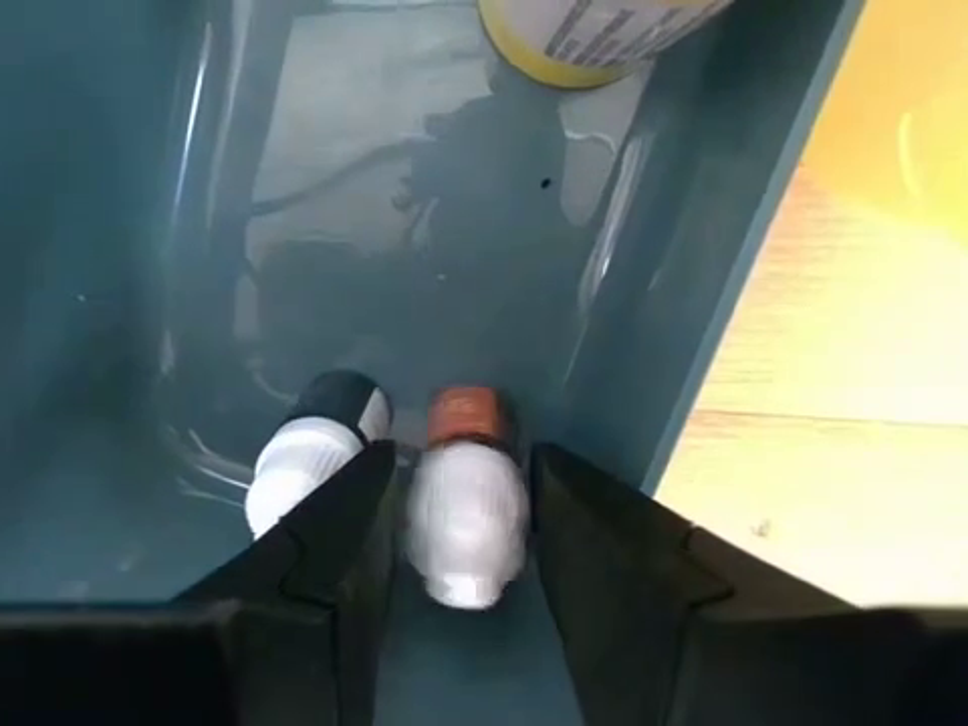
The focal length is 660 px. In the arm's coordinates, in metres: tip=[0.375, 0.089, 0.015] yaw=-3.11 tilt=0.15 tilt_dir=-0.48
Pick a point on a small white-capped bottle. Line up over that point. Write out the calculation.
Small white-capped bottle: at (468, 515)
Spot straight below the gripper: (472, 473)
Gap right in the image ≈ 0.000 m
Gap up in the image ≈ 0.002 m
Image right, in the arm's axes = (cos(yaw), sin(yaw)) = (cos(-3.11), sin(-3.11)) = (-1.000, -0.032)
Image up, in the arm's axes = (-sin(yaw), cos(yaw)) = (0.032, -1.000)
Move = gap right × image right + gap up × image up = 0.000 × (-1.000, -0.032) + 0.002 × (0.032, -1.000) = (0.000, -0.002) m
Target = tip + move = (0.375, 0.089) + (0.000, -0.002) = (0.375, 0.087) m
Length of the move = √(0.000² + (-0.002)²) = 0.002 m
Lined up before moving (within 0.02 m)? 0.002 < 0.02, so yes
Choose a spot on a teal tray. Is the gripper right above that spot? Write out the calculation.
Teal tray: at (11, 301)
Spot straight below the gripper: (472, 473)
Gap right in the image ≈ -0.068 m
Gap up in the image ≈ 0.030 m
Image right, in the arm's axes = (cos(yaw), sin(yaw)) = (cos(-3.11), sin(-3.11)) = (-1.000, -0.032)
Image up, in the arm's axes = (-sin(yaw), cos(yaw)) = (0.032, -1.000)
Move = gap right × image right + gap up × image up = -0.068 × (-1.000, -0.032) + 0.030 × (0.032, -1.000) = (0.069, -0.028) m
Target = tip + move = (0.375, 0.089) + (0.069, -0.028) = (0.444, 0.061) m
Length of the move = √(0.069² + (-0.028)²) = 0.074 m
Lined up (within 0.02 m)? 0.074 ≥ 0.02, so no
